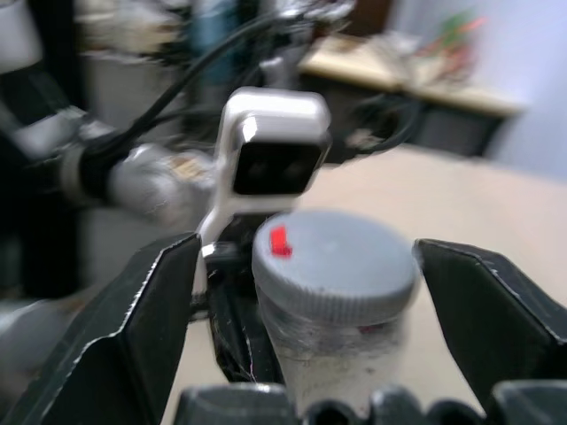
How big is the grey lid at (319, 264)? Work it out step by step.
True size ≈ 4.6 cm
Endpoints: (254, 251), (414, 283)
Size in the image = √((414 − 254)² + (283 − 251)²) = 163 px
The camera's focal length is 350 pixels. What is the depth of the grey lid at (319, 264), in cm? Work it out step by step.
Depth = focal length × true size / size in the image = 350 × 4.6 / 163 = 9.9 cm
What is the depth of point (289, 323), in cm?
9.7
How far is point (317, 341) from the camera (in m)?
0.10
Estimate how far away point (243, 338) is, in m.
0.12
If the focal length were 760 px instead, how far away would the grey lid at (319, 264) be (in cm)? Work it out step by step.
Depth = focal length × true size / size in the image = 760 × 4.6 / 163 = 21.4 cm
